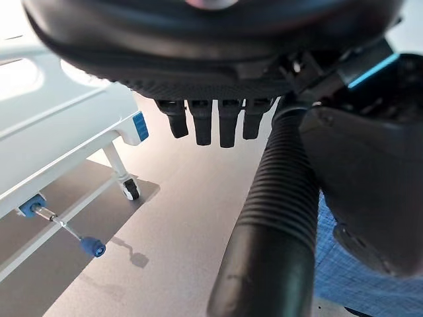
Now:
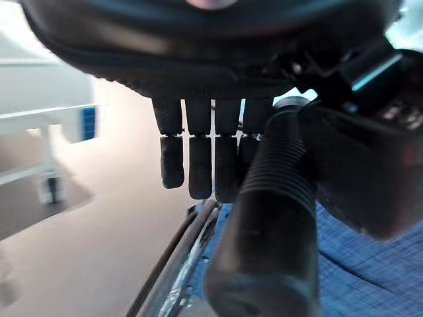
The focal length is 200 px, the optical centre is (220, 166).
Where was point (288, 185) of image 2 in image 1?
on the gripper
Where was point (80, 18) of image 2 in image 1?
on the gripper
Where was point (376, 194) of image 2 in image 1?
on the gripper
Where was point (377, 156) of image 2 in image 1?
on the gripper
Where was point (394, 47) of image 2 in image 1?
on the gripper
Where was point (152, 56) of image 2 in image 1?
on the gripper
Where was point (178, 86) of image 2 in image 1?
on the gripper
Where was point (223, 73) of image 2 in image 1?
on the gripper
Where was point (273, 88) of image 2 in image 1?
on the gripper
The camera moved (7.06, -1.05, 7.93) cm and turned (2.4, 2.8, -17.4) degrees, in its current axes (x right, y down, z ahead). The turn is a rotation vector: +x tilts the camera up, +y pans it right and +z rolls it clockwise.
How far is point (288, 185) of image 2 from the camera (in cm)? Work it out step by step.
In image 1: it moves with the camera, so can't triangulate
Depth by eye ≈ 6.1 cm
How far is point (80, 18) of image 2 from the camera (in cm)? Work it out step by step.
In image 1: it moves with the camera, so can't triangulate
Depth by eye ≈ 4.4 cm
